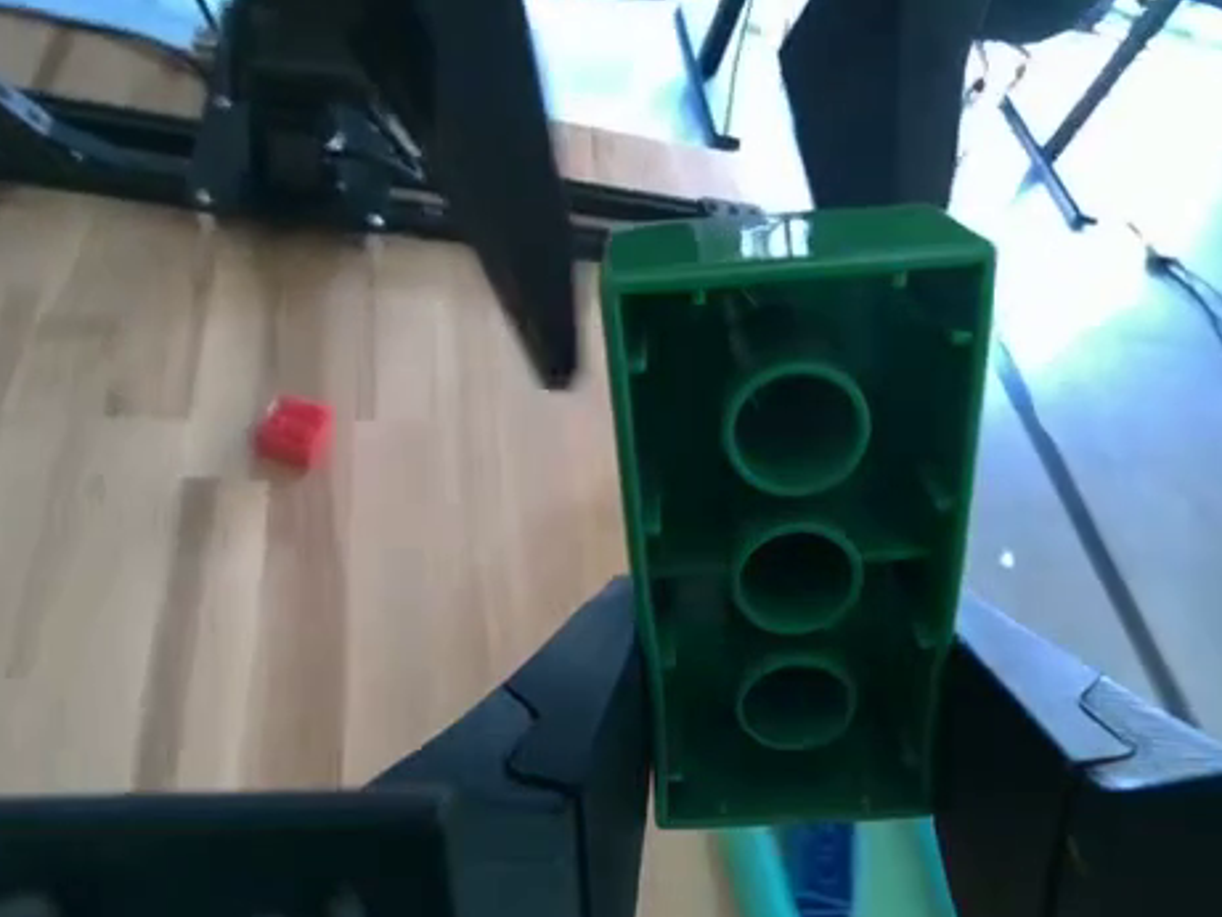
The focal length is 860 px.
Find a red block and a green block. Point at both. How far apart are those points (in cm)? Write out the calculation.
Red block: pixel (295, 425), depth: about 49.6 cm
Green block: pixel (796, 322), depth: about 8.1 cm
Offset across the image: about 24.1 cm
Depth offset = 49.6 - 8.1 = 41.5 cm
Total distance = sqrt(offset across the image^2 + depth offset^2) = sqrt(24.1^2 + 41.5^2) = 48.0 cm
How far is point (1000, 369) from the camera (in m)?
2.358
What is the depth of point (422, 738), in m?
0.440
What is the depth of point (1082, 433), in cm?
230.8
